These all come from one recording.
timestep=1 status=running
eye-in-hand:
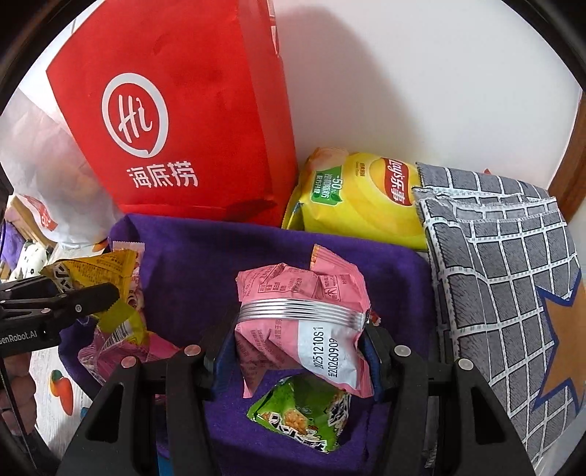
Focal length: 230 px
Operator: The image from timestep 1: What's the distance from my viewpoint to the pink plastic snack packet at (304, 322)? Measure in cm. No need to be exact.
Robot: 9 centimetres.
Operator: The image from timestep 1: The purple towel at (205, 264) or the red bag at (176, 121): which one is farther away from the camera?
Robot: The purple towel.
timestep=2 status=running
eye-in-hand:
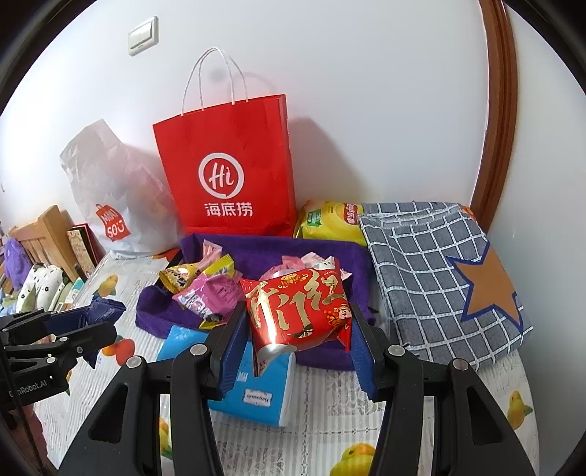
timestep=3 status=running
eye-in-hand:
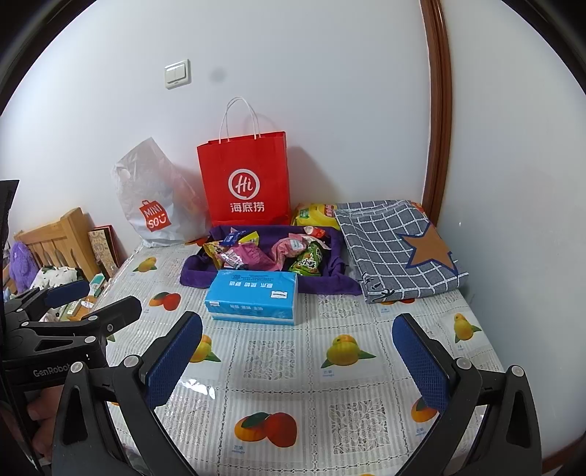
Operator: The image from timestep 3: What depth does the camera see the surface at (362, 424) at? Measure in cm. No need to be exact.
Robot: 22 centimetres.
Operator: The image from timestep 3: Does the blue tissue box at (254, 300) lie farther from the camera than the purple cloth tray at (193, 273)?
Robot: No.
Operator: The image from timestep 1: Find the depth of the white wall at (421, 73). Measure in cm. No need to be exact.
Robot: 16 centimetres.
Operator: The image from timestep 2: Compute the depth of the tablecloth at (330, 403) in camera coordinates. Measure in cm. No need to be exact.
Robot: 21 centimetres.
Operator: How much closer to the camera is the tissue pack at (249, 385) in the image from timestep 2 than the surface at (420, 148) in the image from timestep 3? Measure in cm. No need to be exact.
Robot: 41 centimetres.
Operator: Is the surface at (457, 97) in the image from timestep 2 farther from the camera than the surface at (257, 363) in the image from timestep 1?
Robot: Yes.
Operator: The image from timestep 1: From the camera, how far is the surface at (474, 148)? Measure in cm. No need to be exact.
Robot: 21 centimetres.
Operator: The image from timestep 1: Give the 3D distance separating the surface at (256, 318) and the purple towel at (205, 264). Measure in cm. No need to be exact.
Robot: 15 centimetres.
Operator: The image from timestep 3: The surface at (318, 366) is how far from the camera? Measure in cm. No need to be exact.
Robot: 31 centimetres.
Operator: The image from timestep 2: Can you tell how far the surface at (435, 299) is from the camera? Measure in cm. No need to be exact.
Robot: 28 centimetres.
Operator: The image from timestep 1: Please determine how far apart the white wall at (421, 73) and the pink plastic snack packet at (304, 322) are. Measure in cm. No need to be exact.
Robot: 27 centimetres.
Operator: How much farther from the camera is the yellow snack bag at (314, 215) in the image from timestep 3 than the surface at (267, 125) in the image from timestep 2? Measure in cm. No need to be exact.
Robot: 35 centimetres.
